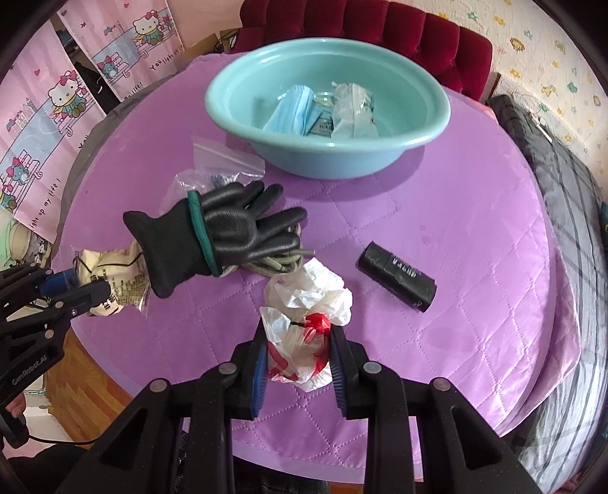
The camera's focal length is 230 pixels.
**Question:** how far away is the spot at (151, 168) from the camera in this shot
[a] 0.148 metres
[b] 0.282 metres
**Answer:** b

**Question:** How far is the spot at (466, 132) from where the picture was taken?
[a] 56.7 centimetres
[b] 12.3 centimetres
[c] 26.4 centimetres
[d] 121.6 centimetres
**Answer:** c

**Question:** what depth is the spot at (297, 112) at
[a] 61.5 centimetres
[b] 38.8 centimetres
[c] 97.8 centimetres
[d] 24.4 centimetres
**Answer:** d

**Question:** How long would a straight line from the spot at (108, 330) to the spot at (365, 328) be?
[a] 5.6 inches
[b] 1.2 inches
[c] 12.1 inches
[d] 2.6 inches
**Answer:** c

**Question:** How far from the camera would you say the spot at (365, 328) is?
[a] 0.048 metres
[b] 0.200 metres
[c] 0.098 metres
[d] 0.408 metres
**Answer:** b

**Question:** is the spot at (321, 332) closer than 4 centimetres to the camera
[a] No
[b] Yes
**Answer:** a

